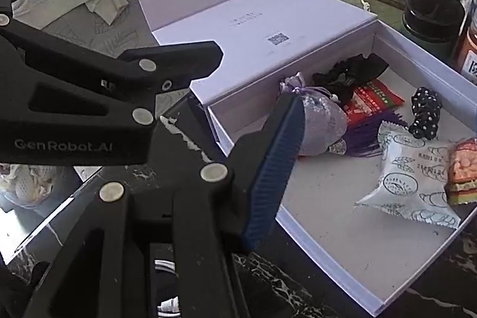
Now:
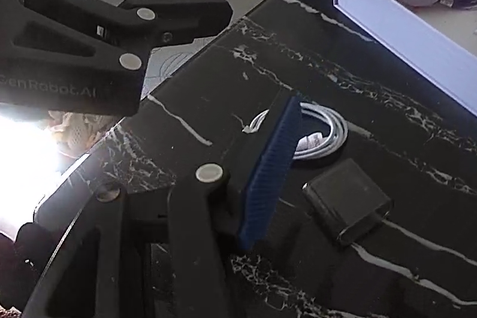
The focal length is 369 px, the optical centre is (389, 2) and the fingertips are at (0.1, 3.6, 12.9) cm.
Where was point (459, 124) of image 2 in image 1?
[328, 302]
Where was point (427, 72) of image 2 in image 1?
[300, 242]
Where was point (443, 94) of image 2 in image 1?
[316, 267]
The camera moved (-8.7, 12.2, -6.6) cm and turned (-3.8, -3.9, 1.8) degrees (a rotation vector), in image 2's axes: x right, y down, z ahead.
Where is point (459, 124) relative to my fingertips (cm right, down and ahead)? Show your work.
Same point in image 1: (328, 302)
Lens distortion: too large to triangulate
Estimated depth ≈ 30.6 cm
Right of the camera ≈ 6.1 cm
Down from the camera ≈ 10.7 cm
From the fingertips = (right, down, depth) - fingertips = (6.1, 10.7, 30.6) - (0.1, 3.6, 12.9) = (6.0, 7.1, 17.7) cm
Is that point where the fingertips would close? no
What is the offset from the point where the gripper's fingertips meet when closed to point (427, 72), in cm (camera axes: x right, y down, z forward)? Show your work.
Same point in image 1: (300, 242)
Lens distortion: too large to triangulate
Estimated depth ≈ 34.2 cm
Right of the camera = (x - centre x) * depth / focal length = (427 - 389) * 34.2 / 369 = 3.5 cm
Down from the camera = (y - centre y) * depth / focal length = (72 - 2) * 34.2 / 369 = 6.5 cm
From the fingertips = (right, down, depth) - fingertips = (3.5, 6.5, 34.2) - (0.1, 3.6, 12.9) = (3.4, 2.9, 21.3) cm
Is that point where the fingertips would close? no
